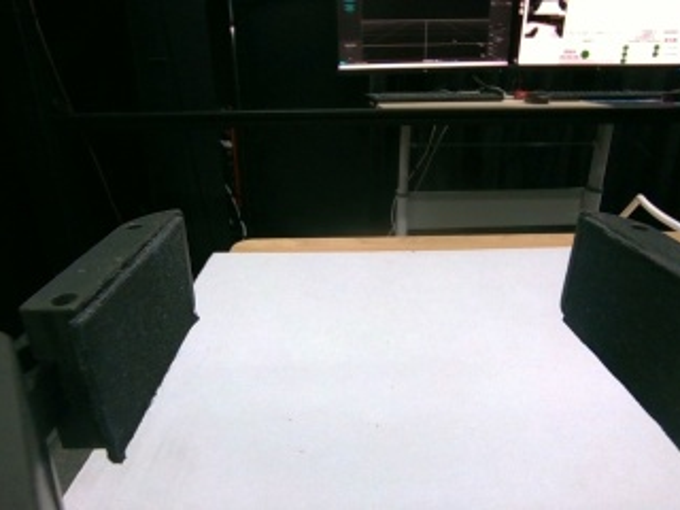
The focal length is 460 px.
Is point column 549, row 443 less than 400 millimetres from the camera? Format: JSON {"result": true}
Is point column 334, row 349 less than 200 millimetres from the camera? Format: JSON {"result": false}
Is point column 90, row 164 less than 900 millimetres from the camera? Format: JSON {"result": false}
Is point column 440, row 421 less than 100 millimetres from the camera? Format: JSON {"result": false}
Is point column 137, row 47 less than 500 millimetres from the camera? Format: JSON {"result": false}
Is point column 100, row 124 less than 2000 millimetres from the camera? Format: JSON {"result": true}
